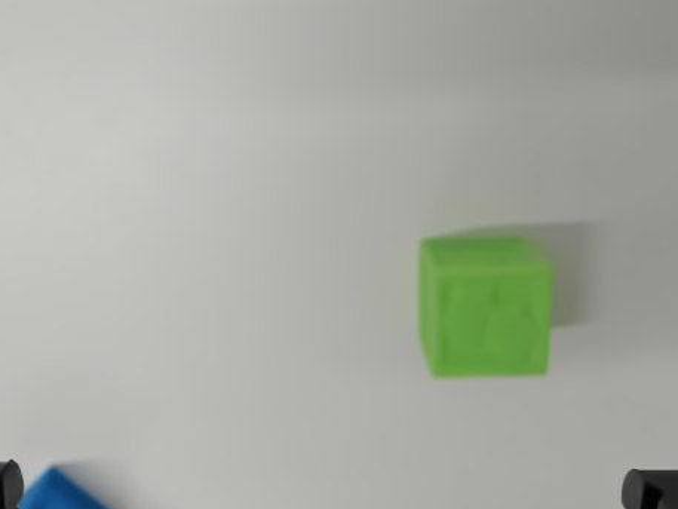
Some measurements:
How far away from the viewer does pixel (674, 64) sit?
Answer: approximately 36.7 centimeters
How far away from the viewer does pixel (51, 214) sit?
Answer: approximately 38.2 centimeters
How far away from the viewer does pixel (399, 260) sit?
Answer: approximately 39.0 centimeters
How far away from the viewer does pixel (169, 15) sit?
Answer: approximately 35.9 centimeters
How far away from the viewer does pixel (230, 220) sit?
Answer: approximately 38.4 centimeters
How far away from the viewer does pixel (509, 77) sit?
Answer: approximately 36.7 centimeters
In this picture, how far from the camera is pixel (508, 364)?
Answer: approximately 34.9 centimeters
